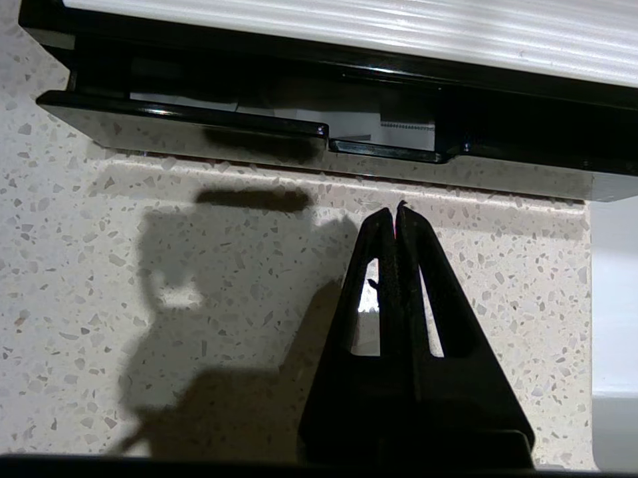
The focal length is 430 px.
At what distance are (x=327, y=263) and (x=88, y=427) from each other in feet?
0.370

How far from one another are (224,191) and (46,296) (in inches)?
3.17

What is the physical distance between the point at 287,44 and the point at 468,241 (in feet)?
0.371

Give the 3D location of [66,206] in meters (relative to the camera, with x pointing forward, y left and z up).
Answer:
(0.184, 0.102, 0.013)

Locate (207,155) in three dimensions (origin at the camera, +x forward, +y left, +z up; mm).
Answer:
(172, 43, 32)

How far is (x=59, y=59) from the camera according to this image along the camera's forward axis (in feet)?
0.457

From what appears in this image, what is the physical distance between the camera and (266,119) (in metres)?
0.137

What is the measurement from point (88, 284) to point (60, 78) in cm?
8.7

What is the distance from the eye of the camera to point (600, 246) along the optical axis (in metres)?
0.350

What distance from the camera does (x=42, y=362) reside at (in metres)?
0.177

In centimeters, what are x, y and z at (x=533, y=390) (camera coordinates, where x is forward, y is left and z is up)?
(17.9, -9.4, -6.6)

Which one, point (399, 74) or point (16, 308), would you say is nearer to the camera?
point (399, 74)

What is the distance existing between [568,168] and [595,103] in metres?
0.022

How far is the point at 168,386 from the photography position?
6.96 inches

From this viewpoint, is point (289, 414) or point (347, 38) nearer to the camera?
point (347, 38)

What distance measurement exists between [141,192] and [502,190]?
5.94 inches

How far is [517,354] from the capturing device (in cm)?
18.2

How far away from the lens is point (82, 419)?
0.175 metres

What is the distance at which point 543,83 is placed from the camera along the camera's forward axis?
12.7 cm

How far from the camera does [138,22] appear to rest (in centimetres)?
12.5
